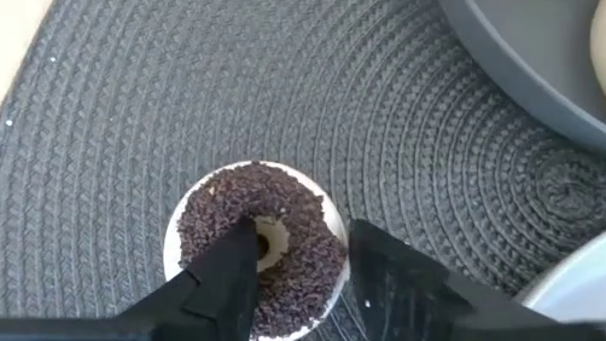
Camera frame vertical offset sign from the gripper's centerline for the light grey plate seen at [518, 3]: up
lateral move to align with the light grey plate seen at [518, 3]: right 7.9 cm
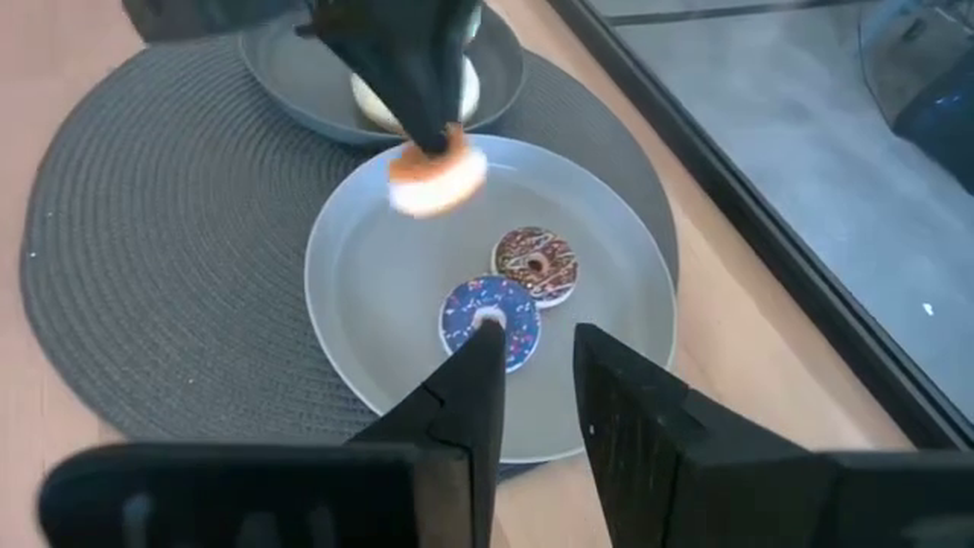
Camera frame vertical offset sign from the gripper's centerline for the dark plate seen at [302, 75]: up
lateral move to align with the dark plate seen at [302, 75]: left 13.4 cm
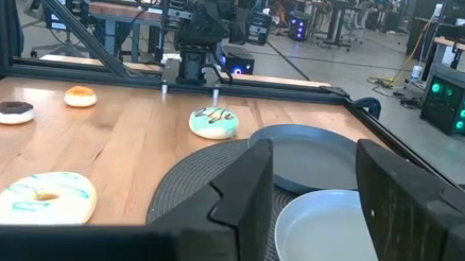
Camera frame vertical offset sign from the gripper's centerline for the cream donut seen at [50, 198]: down
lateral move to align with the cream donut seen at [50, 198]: left 22.0 cm
